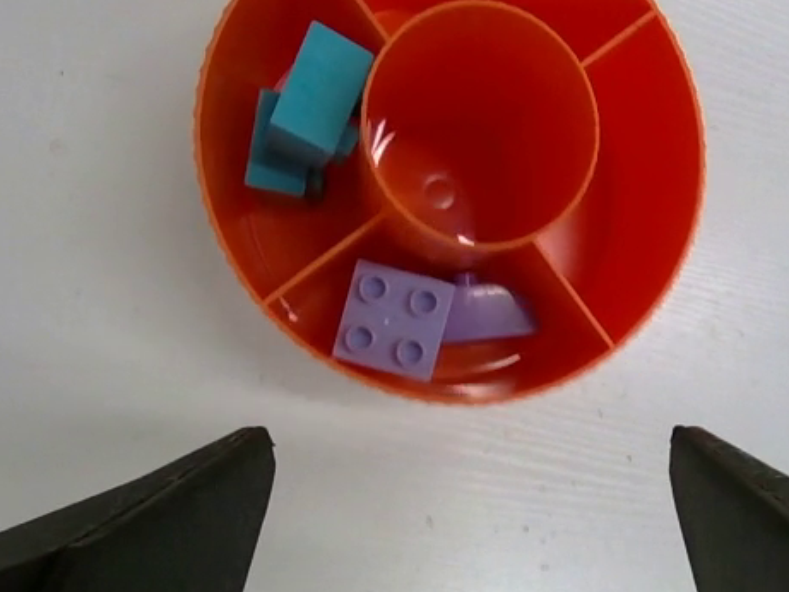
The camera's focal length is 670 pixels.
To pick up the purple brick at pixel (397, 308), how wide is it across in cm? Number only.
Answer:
3.1
